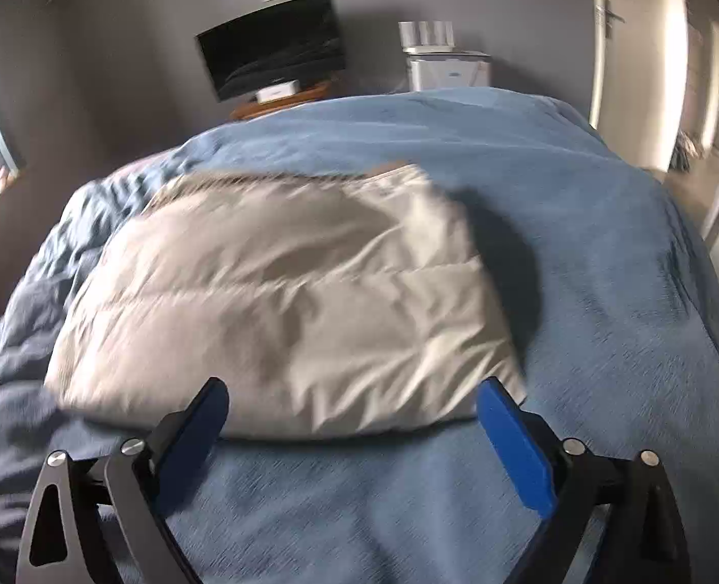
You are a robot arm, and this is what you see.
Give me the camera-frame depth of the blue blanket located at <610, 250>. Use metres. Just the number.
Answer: 0.267
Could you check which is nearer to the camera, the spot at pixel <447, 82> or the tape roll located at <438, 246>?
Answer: Can't see any tape roll.
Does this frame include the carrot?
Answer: No.
